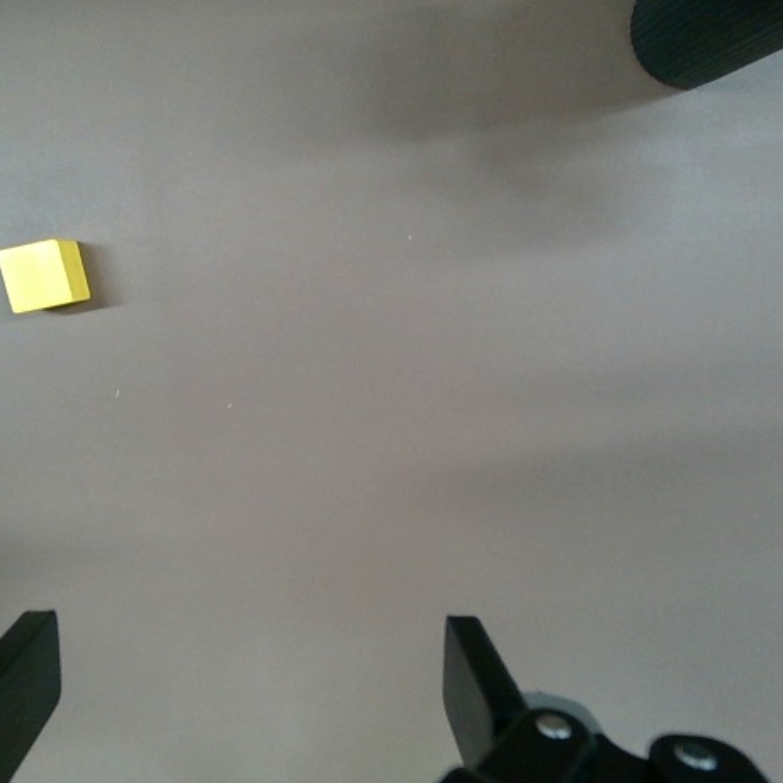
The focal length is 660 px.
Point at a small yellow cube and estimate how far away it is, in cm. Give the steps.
Location: (43, 272)
Edges: (6, 283), (82, 266)
Size in pixels = sqrt((82 - 6)**2 + (283 - 266)**2) = 78 px
Physical size ~ 6.0 cm
Depth = focal length * physical size / size in pixels = 660 * 6.0 / 78 = 50.8 cm
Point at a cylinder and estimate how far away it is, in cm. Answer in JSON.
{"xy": [698, 33], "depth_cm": 42.4}
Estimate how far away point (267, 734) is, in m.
0.64
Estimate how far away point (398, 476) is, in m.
0.58
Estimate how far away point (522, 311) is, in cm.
55.3
